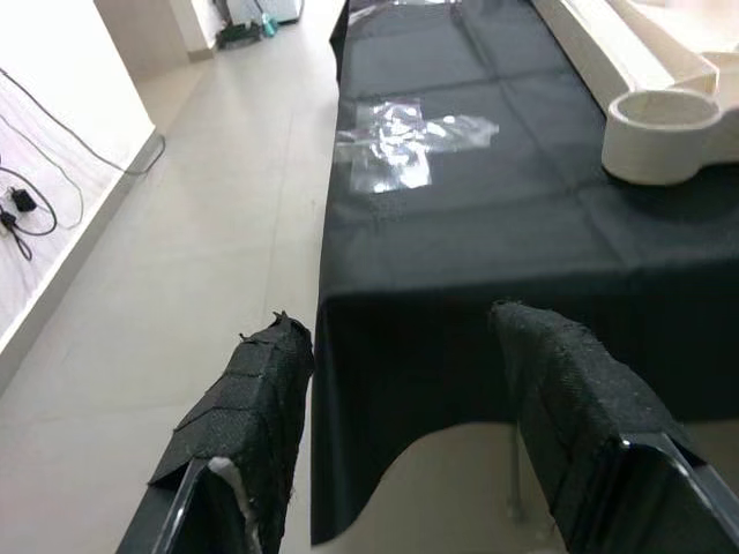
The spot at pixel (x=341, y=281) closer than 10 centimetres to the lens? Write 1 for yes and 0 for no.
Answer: 0
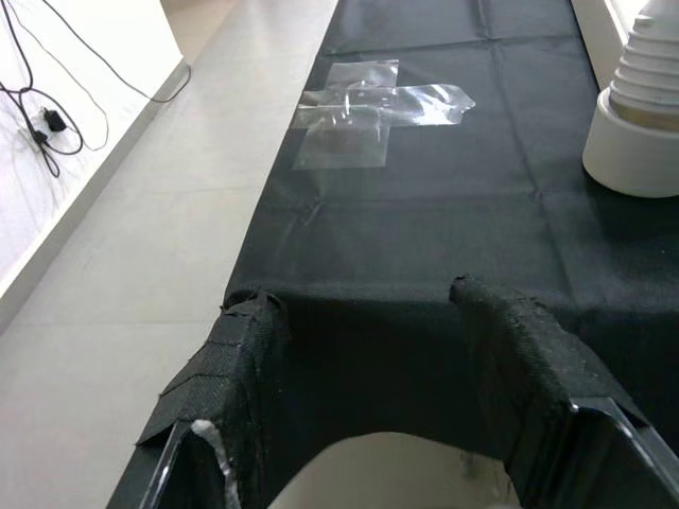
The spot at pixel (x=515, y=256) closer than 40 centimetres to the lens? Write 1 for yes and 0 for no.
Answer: 1
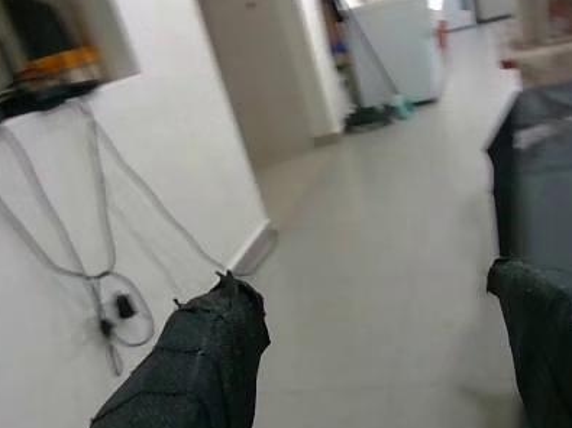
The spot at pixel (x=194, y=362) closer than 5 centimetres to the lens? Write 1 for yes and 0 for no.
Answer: 0
